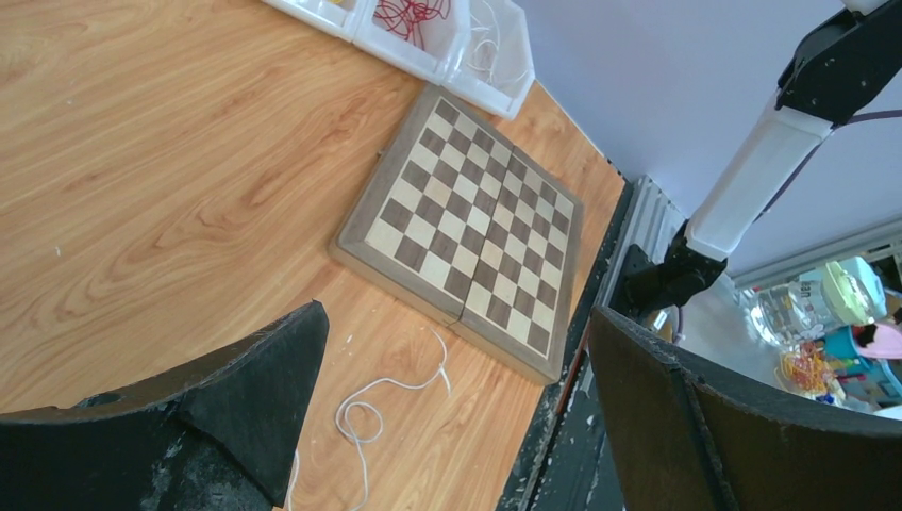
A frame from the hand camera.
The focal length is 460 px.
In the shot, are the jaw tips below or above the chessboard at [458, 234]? below
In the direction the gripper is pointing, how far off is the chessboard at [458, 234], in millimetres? 260 mm
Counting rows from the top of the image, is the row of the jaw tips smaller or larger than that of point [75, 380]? smaller
